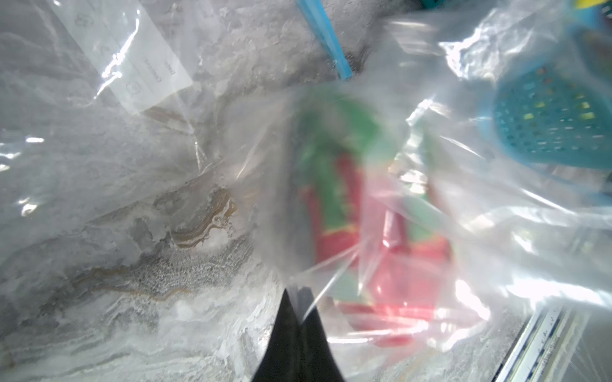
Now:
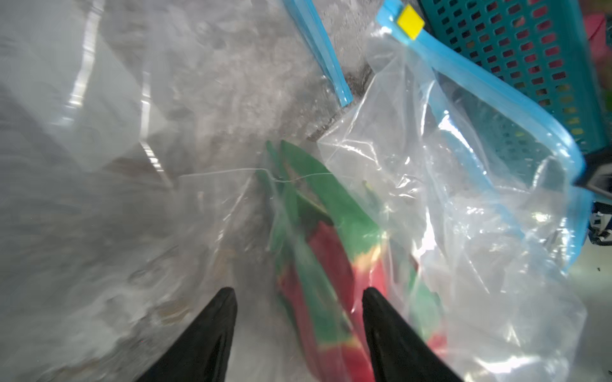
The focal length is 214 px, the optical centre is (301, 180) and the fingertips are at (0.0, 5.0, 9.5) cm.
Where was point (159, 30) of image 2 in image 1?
[190, 12]
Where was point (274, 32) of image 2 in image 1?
[282, 17]
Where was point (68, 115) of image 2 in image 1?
[119, 70]
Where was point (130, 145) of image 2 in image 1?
[164, 97]
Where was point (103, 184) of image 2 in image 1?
[141, 125]
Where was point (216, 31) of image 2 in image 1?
[234, 15]
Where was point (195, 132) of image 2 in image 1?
[214, 92]
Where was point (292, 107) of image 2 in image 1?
[297, 77]
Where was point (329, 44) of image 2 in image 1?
[331, 28]
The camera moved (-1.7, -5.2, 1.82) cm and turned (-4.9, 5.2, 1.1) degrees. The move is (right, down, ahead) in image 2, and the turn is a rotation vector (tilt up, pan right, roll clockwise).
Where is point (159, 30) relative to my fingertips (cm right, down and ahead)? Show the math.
Same point in image 1: (190, 12)
Lens distortion: small, but non-square pixels can throw off triangulation
Depth: about 13.9 cm
Right of the camera: about -9.2 cm
Down from the camera: about -9.2 cm
Offset = (right, down, depth) - fingertips = (-9.2, -9.2, 13.9) - (0.0, 5.0, 9.5) = (-9.2, -14.2, 4.4) cm
If I closed now, would that point be between the fingertips? no
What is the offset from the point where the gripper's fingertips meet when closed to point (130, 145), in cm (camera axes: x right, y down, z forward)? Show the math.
Same point in image 1: (164, 97)
Lens distortion: small
Corrected for the turn = (164, 97) rotated by (4.9, -5.2, -1.1) degrees = (127, 72)
Parallax in y = 72 - 145 = -73 px
Pixels from centre = 72 - 180 = -108 px
Depth = (focal length * move down - pixels from centre * move ahead) / parallax = (214 * (-5.2) - (-108) * 1.82) / (-73) = (-1112.8 - (-196.56)) / (-73) = -916.24 / (-73) = 12.6 cm
Right of the camera = (x - centre x) * depth / focal length = (130 - 301) * 12.6 / 214 = -10.1 cm
Down from the camera = (y - centre y) * depth / focal length = (145 - 180) * 12.6 / 214 = -2.1 cm
Offset = (right, down, depth) - fingertips = (-10.1, -2.1, 12.6) - (0.0, 5.0, 9.5) = (-10.1, -7.1, 3.1) cm
If I closed now, would that point be between the fingertips? no
